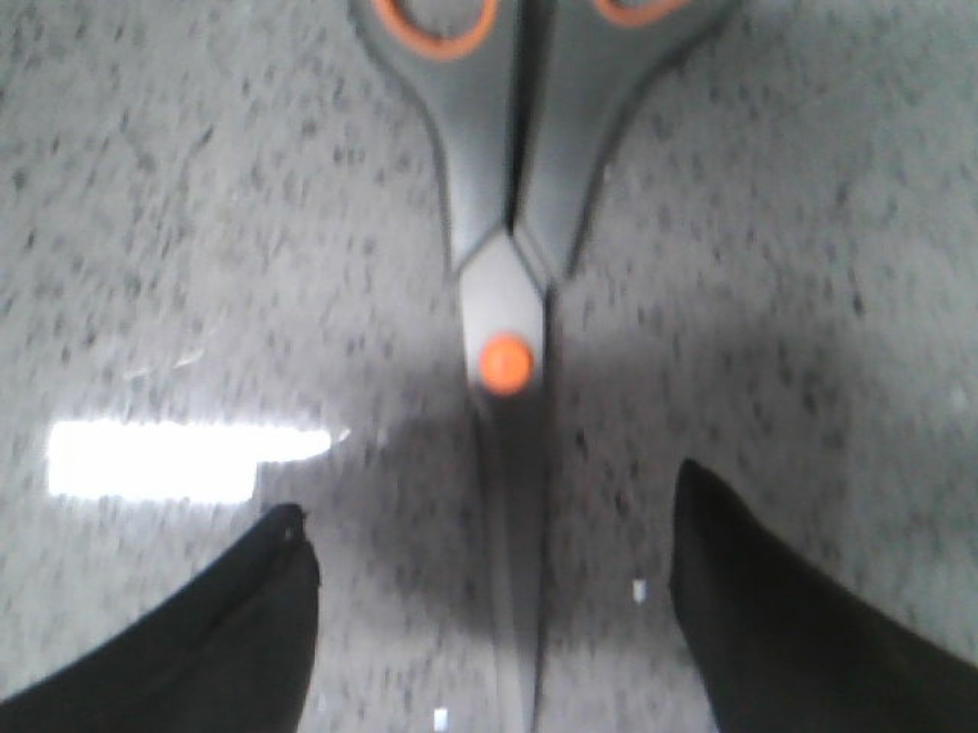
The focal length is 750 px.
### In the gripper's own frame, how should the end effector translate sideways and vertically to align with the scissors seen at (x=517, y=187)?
Right: 0.3 centimetres and up: 5.0 centimetres

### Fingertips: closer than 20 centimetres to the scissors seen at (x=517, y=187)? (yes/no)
Yes

